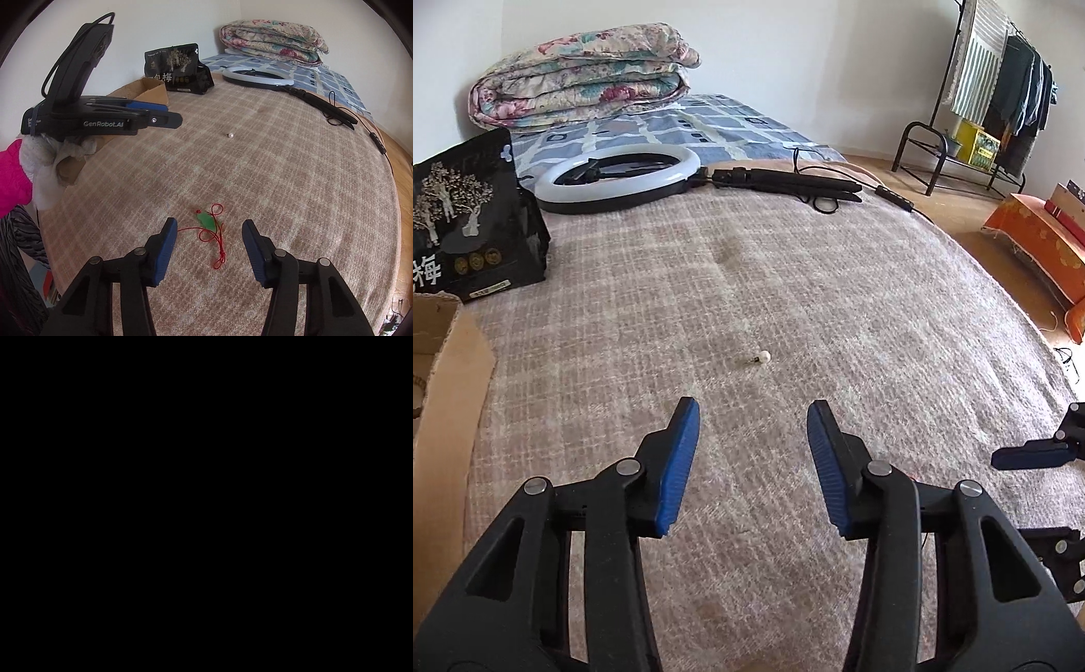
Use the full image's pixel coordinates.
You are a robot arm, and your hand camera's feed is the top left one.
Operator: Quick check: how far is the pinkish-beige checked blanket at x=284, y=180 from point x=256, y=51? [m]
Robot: 1.089 m
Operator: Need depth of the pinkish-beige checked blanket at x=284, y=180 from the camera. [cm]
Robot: 19.6 cm
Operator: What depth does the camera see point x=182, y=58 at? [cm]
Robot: 33.5 cm
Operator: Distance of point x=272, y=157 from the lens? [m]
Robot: 0.224 m
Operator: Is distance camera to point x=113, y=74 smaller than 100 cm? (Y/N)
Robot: Y
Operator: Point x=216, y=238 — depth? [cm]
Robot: 16.1 cm
